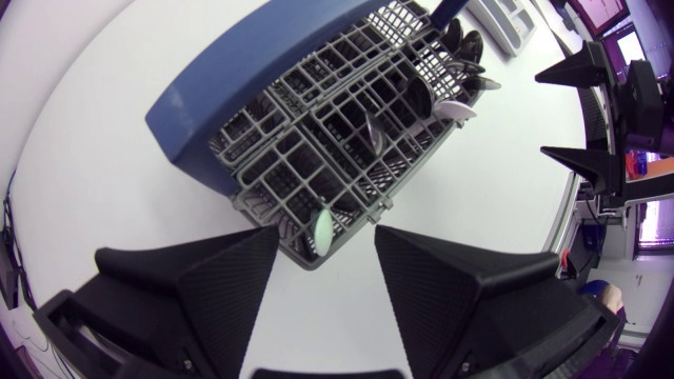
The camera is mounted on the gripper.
From the viewpoint of this photo, point column 232, row 316 is 6.3 centimeters away.
In camera coordinates, point column 369, row 228 has a depth of 26.3 centimeters.
Point column 246, row 143 sits 13.4 centimeters from the camera.
The vector from point column 246, row 143 to point column 376, row 352 has a length of 30.3 centimeters.
